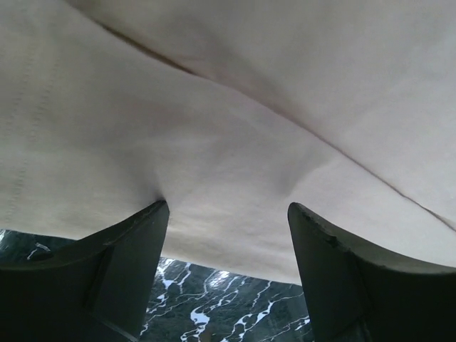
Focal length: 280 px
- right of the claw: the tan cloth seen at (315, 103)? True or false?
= True
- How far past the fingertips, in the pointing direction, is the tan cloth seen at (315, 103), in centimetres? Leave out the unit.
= 2.6
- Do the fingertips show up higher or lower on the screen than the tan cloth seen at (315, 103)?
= Lower
